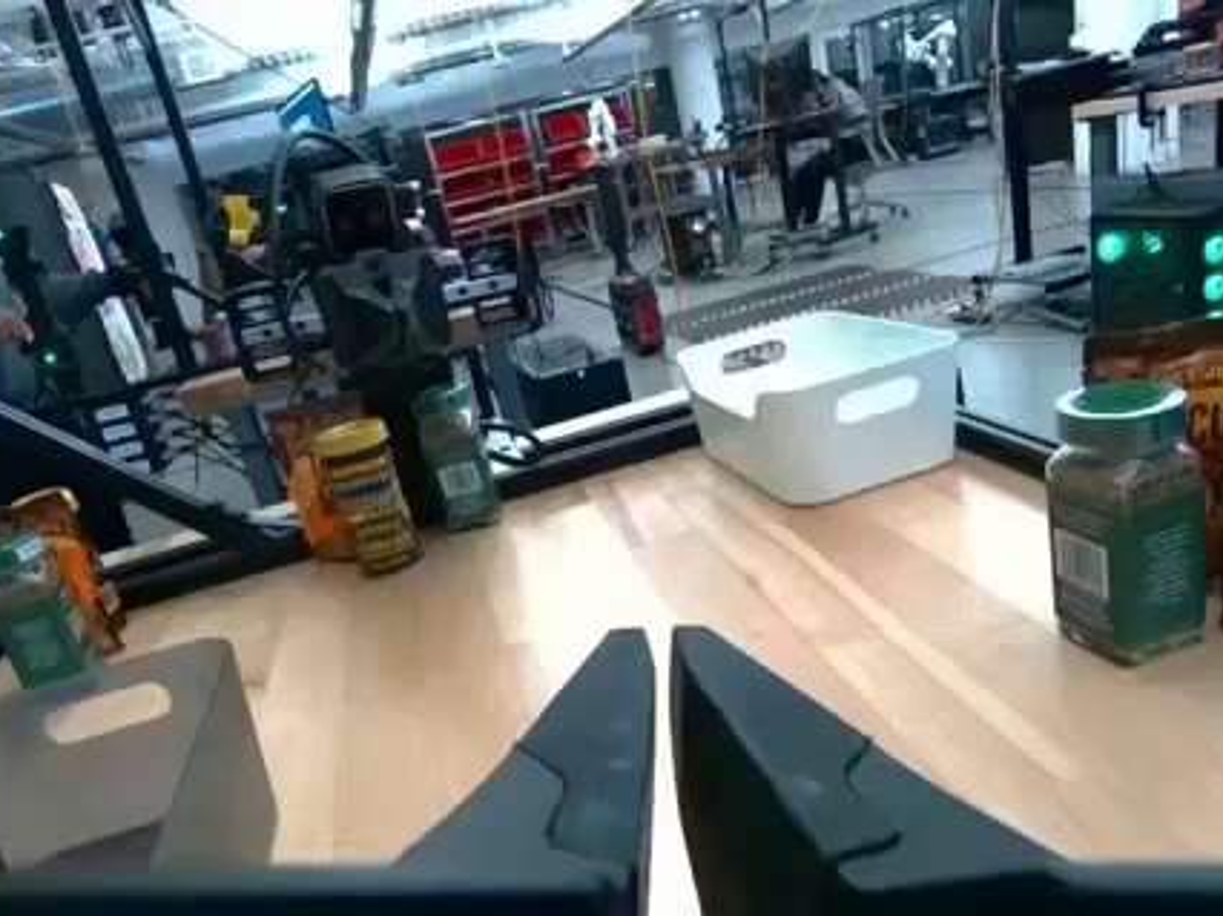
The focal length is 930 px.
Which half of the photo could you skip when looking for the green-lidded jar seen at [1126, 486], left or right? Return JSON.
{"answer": "left"}
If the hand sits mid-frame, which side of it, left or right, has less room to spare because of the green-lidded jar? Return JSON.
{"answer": "right"}
